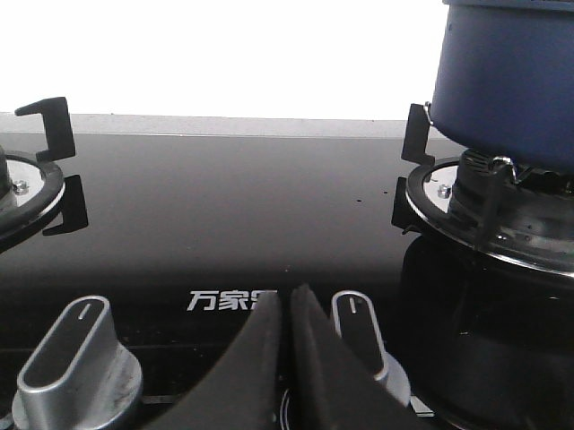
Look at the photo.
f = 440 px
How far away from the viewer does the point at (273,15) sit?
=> I'd say 50.9 cm.
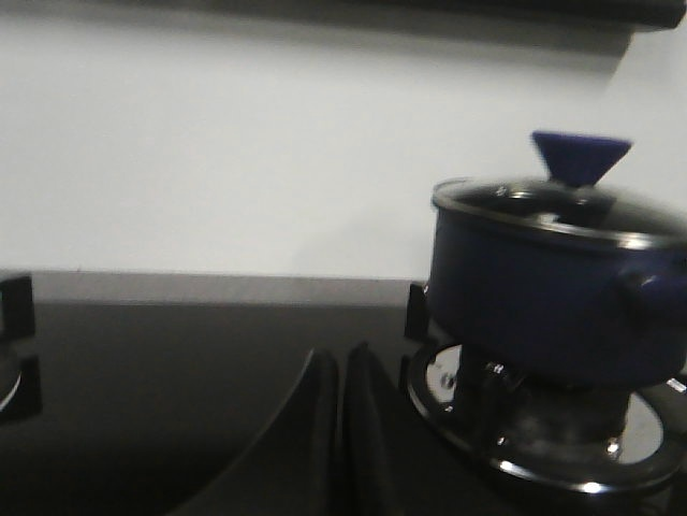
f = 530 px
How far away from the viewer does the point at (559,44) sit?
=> I'd say 57.5 cm.
